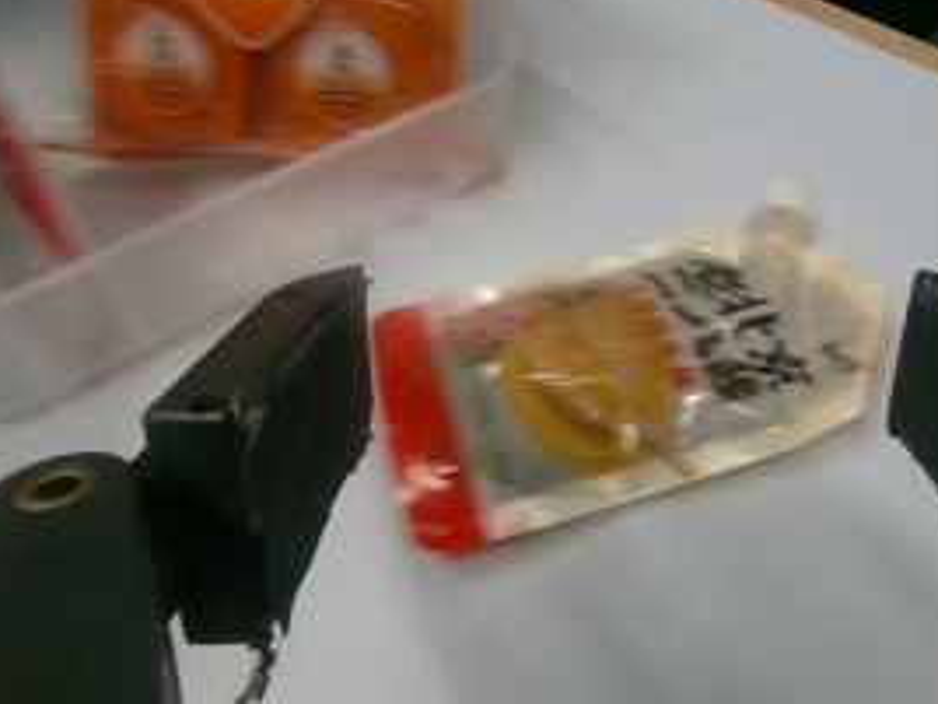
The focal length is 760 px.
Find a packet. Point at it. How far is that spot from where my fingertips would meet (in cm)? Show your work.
Where the fingertips would meet: pixel (614, 327), depth ≈ 11.2 cm
Packet: pixel (596, 383), depth ≈ 22.1 cm
Ahead = object depth - fingertip depth = 22.1 - 11.2 = 10.9 cm
Right of the fingertips ≈ 0.3 cm
Down from the fingertips ≈ 2.3 cm
Straight-line distance = √(ahead² + right² + down²) = √(10.9² + 0.3² + 2.3²) = 11.1 cm
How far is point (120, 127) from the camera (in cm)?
29.7
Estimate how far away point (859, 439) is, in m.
0.224
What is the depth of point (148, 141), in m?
0.299
